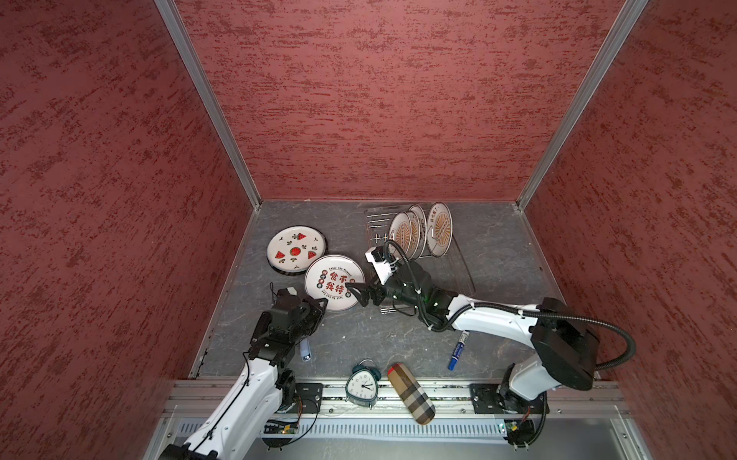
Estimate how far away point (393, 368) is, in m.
0.78
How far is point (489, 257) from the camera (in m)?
1.06
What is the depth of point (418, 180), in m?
1.20
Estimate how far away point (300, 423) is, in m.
0.72
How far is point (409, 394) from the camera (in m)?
0.73
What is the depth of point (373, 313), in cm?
91.2
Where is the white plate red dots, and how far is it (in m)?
(414, 208), 1.015 m
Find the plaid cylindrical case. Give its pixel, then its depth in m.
(423, 411), 0.705 m
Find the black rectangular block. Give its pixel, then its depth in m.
(256, 340), 0.643 m
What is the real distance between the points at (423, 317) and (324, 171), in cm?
76.3
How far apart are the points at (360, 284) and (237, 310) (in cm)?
49.3
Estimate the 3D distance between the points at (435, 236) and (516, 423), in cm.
59.6
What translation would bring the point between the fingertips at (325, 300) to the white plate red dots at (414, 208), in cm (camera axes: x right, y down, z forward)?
29.6, -29.6, 15.6
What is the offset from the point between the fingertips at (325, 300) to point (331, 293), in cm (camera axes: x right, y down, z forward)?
1.3, -1.9, 2.2
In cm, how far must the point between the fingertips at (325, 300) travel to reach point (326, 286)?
4.5
